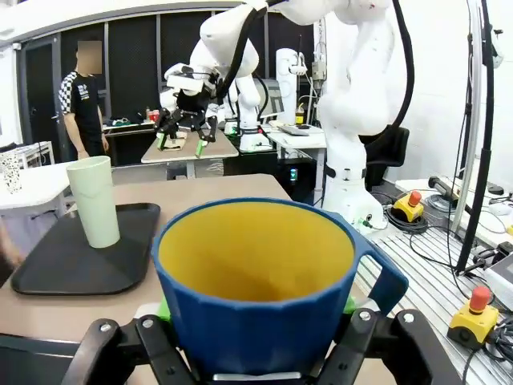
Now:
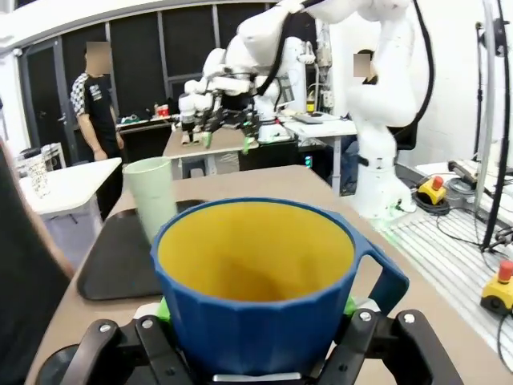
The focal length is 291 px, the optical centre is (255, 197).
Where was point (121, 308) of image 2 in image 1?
[44, 303]
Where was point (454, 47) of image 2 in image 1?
[449, 63]
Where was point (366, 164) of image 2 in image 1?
[333, 174]
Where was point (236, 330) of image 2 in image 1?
on the gripper
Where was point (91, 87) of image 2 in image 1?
[79, 87]
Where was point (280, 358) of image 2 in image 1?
on the gripper
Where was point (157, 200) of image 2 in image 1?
[93, 200]
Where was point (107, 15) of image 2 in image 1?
[107, 15]
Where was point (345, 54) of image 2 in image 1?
[339, 68]
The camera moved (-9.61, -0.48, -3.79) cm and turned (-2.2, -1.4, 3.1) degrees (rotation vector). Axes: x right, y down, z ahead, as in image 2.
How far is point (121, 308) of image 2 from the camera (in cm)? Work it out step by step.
Match in image 1: (44, 303)
Lens distortion: too large to triangulate
Depth ≈ 38.3 cm
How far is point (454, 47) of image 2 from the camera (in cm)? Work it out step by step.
Match in image 1: (449, 63)
Lens distortion: too large to triangulate
Depth ≈ 196.1 cm
